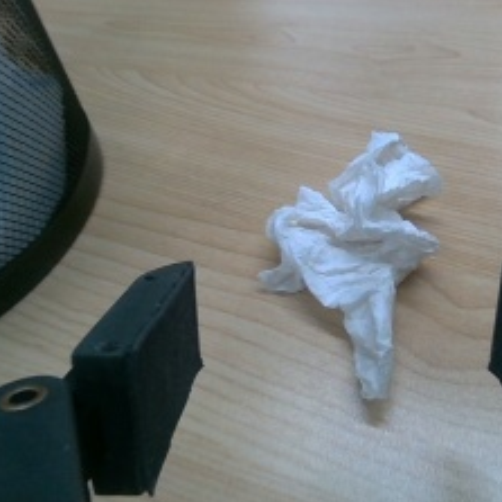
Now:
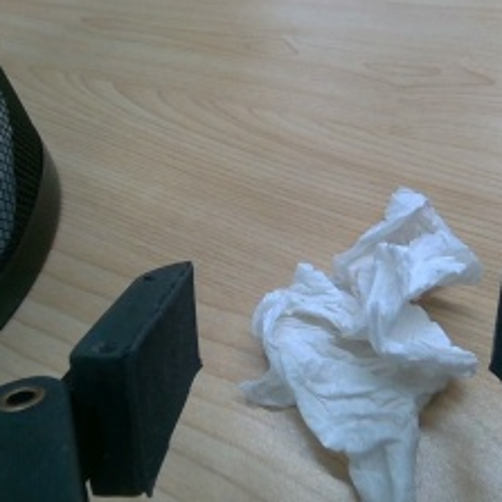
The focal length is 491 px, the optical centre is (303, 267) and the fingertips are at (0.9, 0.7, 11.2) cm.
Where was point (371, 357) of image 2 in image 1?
[358, 249]
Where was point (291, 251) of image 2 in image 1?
[295, 186]
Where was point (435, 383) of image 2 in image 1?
[408, 263]
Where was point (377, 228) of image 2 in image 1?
[360, 157]
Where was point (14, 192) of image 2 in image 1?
[68, 154]
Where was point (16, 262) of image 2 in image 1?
[70, 209]
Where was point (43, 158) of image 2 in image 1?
[89, 132]
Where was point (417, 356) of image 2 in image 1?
[389, 229]
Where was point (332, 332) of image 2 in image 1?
[328, 234]
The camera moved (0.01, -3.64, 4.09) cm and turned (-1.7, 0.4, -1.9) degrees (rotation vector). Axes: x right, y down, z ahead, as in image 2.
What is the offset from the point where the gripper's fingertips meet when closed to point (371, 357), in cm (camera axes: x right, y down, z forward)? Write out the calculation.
In image 1: (358, 249)
Lens distortion: small
Without the rotation = (358, 249) rotated by (1.7, -0.4, 1.9) degrees = (355, 236)
Parallax in y = 236 - 357 = -121 px
Pixels from centre = 236 - 267 = -31 px
Depth = (focal length * move down - pixels from centre * move ahead) / parallax = (491 * (-3.64) - (-31) * 4.09) / (-121) = (-1787.24 - (-126.79)) / (-121) = -1660.45 / (-121) = 13.7 cm
Right of the camera = (x - centre x) * depth / focal length = (371 - 303) * 13.7 / 491 = 1.9 cm
Down from the camera = (y - centre y) * depth / focal length = (357 - 267) * 13.7 / 491 = 2.5 cm
Offset = (right, down, depth) - fingertips = (1.9, 2.5, 13.7) - (0.9, 0.7, 11.2) = (1.0, 1.8, 2.5) cm
Between the fingers? no
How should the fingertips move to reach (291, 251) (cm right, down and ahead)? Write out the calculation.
In image 1: (295, 186)
Lens distortion: small
Without the rotation = (295, 186) rotated by (1.7, -0.4, 1.9) degrees = (294, 171)
Parallax in y = 171 - 251 = -80 px
Pixels from centre = 171 - 267 = -96 px
Depth = (focal length * move down - pixels from centre * move ahead) / parallax = (491 * (-3.64) - (-96) * 4.09) / (-80) = (-1787.24 - (-392.64)) / (-80) = -1394.6 / (-80) = 17.4 cm
Right of the camera = (x - centre x) * depth / focal length = (291 - 303) * 17.4 / 491 = -0.4 cm
Down from the camera = (y - centre y) * depth / focal length = (251 - 267) * 17.4 / 491 = -0.6 cm
Offset = (right, down, depth) - fingertips = (-0.4, -0.6, 17.4) - (0.9, 0.7, 11.2) = (-1.3, -1.3, 6.2) cm
Between the fingers? no
